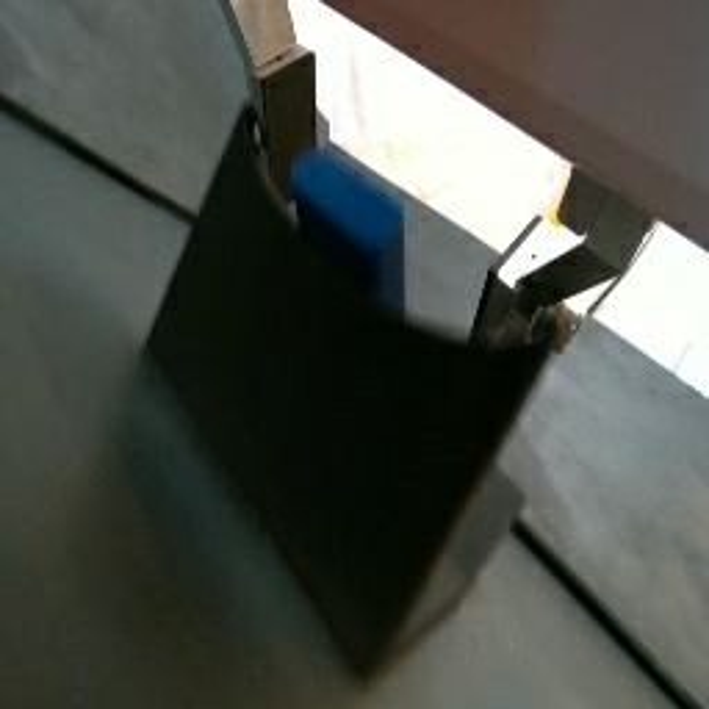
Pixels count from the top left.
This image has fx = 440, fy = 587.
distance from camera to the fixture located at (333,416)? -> 11.6 centimeters, roughly.
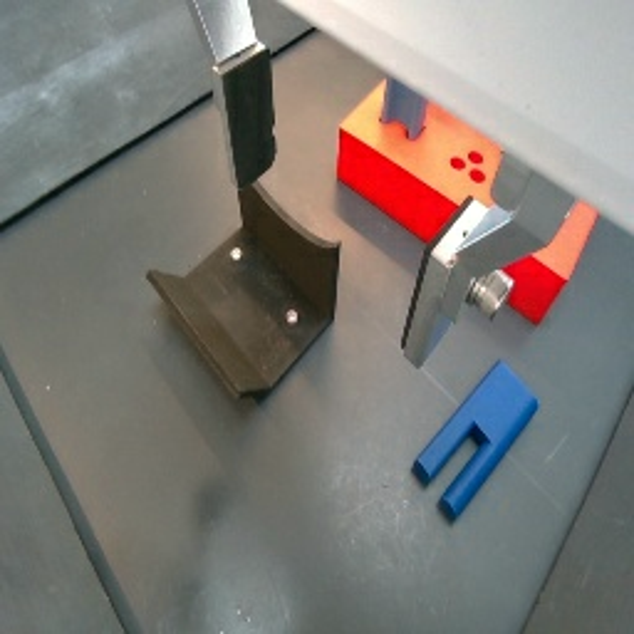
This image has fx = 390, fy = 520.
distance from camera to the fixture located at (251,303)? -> 34.3 centimeters, roughly.
